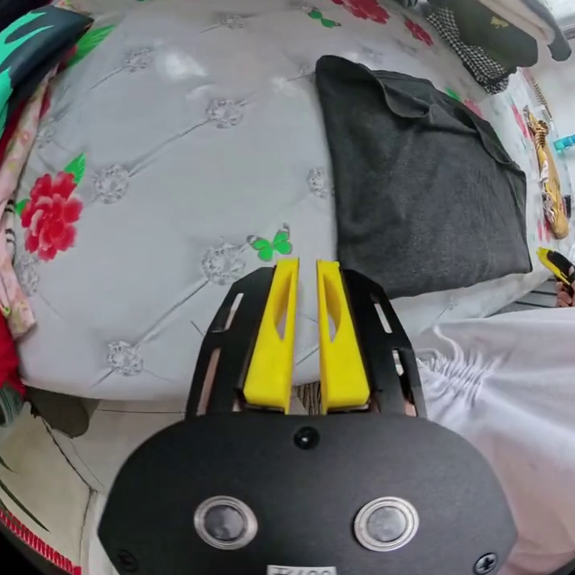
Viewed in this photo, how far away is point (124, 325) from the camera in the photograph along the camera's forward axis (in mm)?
153

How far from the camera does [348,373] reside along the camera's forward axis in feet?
0.227

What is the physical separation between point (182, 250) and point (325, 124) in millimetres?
174

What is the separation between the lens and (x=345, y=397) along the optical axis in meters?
0.064

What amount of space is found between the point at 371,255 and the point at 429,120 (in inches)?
8.41

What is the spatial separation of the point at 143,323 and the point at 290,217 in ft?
0.480

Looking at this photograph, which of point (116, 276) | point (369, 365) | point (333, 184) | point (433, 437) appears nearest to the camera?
point (433, 437)

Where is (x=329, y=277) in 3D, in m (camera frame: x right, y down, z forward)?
(0.020, -0.005, 0.106)

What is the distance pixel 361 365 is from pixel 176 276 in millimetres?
145

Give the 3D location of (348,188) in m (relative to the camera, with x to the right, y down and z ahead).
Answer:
(0.056, -0.092, 0.193)

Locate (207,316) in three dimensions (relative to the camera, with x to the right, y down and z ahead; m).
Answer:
(-0.062, 0.023, 0.171)

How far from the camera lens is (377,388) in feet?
0.210

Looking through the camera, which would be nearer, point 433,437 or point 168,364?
point 433,437

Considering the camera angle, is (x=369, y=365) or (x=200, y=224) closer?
(x=369, y=365)

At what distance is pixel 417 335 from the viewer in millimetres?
241

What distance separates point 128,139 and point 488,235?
1.509 ft

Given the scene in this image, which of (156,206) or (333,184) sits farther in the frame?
(333,184)

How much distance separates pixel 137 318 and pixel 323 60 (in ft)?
0.983

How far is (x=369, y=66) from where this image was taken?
18.5 cm

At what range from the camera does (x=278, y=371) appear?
0.071 metres

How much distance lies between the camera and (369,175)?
7.72 inches

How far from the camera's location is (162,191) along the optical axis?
0.153 metres

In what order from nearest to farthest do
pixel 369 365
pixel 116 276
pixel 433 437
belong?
pixel 433 437
pixel 369 365
pixel 116 276
